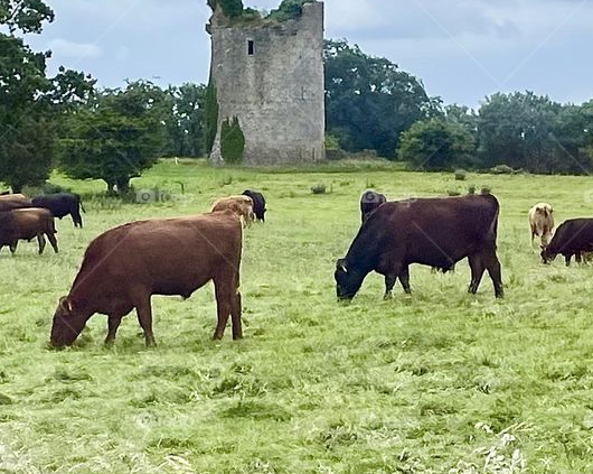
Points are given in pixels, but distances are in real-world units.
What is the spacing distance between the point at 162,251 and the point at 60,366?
1.79m

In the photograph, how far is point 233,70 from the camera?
31.7 m

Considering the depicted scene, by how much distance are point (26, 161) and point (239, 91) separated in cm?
558

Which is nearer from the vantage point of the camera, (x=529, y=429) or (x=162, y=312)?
(x=529, y=429)

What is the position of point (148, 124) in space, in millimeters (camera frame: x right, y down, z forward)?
(-2825, -2132, 24188)

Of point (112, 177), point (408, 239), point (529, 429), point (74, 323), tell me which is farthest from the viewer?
point (112, 177)

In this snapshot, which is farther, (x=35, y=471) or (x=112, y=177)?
(x=112, y=177)

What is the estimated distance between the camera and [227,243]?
11.8 m

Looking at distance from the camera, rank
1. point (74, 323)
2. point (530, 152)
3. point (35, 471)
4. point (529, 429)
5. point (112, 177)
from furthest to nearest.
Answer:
point (530, 152) > point (112, 177) > point (74, 323) > point (529, 429) > point (35, 471)

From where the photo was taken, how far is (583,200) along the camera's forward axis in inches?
950

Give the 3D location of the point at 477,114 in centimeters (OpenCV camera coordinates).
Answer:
(471, -318, 3252)

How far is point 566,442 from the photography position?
7.16 metres

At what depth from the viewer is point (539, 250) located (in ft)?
63.7

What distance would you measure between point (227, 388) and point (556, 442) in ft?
9.09

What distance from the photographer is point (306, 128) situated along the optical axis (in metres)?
30.6

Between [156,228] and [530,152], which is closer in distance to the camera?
[156,228]

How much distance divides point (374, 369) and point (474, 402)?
1370 millimetres

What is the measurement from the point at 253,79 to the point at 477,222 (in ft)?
57.2

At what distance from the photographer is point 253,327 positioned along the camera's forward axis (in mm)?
11813

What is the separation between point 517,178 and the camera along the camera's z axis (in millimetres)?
27724

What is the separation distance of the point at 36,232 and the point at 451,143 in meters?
13.6

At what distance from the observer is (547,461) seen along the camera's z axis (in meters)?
6.48

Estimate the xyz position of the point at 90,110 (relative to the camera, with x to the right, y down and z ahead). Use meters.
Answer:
(-4.32, -2.65, 26.66)
